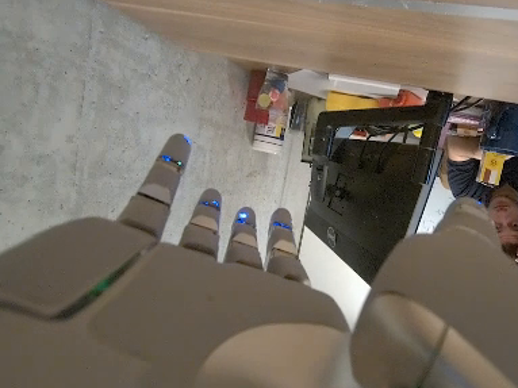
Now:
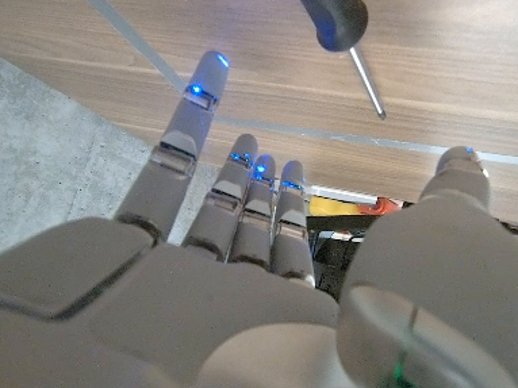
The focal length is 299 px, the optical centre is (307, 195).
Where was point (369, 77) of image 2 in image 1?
out of view
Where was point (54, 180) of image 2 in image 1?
[59, 69]
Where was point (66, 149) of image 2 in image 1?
[64, 34]
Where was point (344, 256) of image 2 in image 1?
[361, 156]
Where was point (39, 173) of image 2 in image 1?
[42, 61]
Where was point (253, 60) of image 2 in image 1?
out of view
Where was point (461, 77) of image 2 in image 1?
out of view
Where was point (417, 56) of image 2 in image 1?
out of view
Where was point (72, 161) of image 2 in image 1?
[73, 48]
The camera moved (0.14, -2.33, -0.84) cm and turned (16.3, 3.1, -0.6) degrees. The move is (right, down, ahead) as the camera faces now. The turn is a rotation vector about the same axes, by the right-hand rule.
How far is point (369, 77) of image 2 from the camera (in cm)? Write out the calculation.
Match in image 1: out of view, so can't triangulate
Depth by eye ≈ 21.8 cm
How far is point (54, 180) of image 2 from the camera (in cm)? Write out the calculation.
Match in image 1: (59, 69)
Lens distortion: small, but non-square pixels can throw off triangulation
Depth by eye ≈ 42.1 cm
